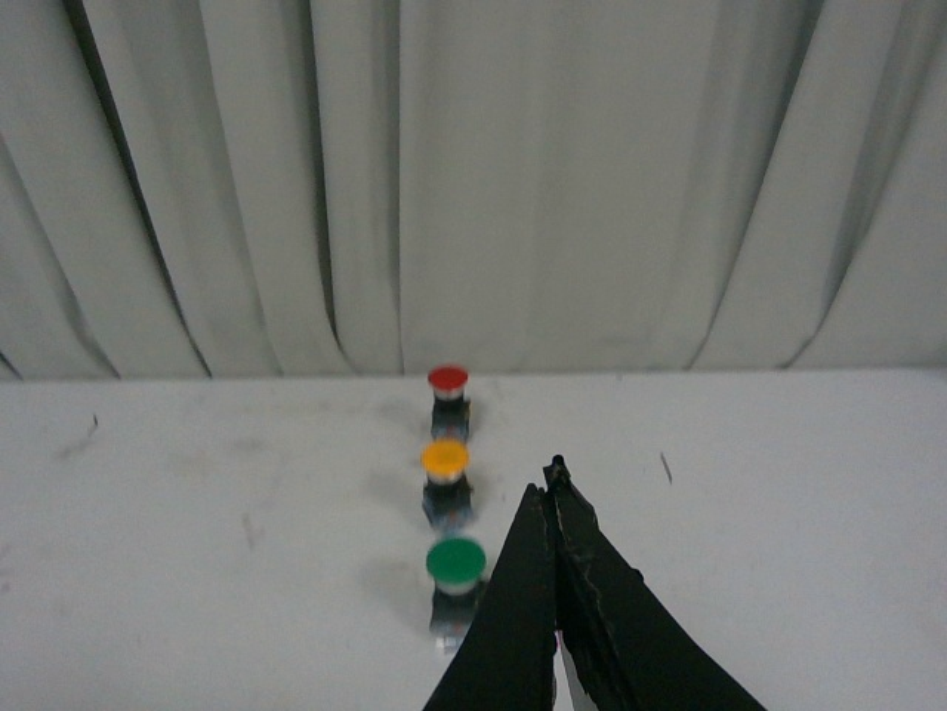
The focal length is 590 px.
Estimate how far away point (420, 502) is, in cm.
52.2
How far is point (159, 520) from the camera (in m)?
0.509
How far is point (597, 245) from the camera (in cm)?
57.7
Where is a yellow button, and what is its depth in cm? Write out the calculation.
Pixel: (446, 458)
Edge pixels: (422, 458), (468, 458)
Apparent size = 468 - 422 = 46 px
True size ~ 3.6 cm
Depth = focal length * true size / apparent size = 590 * 3.6 / 46 = 46.2 cm
